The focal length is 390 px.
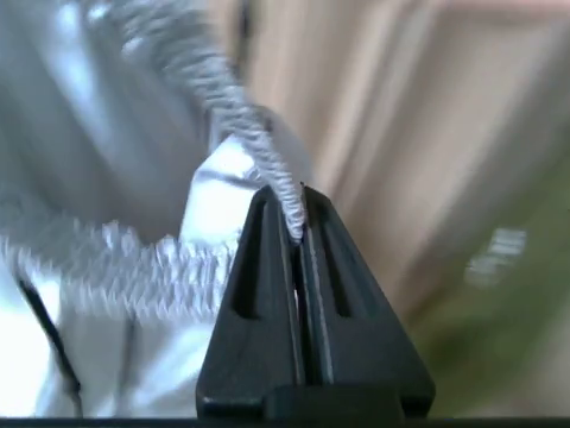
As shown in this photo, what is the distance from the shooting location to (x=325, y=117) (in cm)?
76.4

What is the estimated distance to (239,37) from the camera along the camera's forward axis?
31.48 inches

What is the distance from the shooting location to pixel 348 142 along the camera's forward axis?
817mm

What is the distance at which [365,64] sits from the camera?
686 mm

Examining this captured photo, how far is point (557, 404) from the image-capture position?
78.3 cm

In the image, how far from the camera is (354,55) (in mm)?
672

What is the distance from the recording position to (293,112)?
30.96 inches

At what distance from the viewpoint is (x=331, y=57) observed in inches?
26.16
